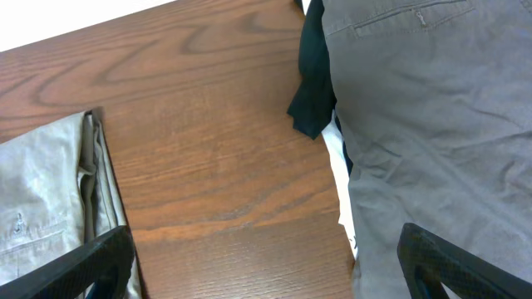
(1) How far in the gripper's pointing direction does the point located at column 337, row 158 lie beyond the fingertips in centimetres? Reply in plain English.
Solution: 19.0 cm in the pointing direction.
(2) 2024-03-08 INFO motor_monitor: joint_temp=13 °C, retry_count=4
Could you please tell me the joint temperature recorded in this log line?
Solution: 13 °C
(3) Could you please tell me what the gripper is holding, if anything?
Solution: The gripper doesn't appear to be holding anything.
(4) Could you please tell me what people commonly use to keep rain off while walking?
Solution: An umbrella
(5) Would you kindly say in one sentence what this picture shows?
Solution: It shows grey and dark fabric items lying on a brown wood-grain surface, with dark gripper tips in the lower corners.
(6) Can you tell me the distance from the gripper's fingers to the black garment located at column 312, row 83 in centimetres? Reply in plain English.
Solution: 25.3 cm away.
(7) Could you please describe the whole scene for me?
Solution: A brown wood-grain surface is seen from above, with a folded grey cloth item on the left and a larger spread of dark grey fabric on the right. A darker piece of fabric and a strip of white show along the edge of the larger cloth. Two dark gripper tips are visible at the bottom corners.
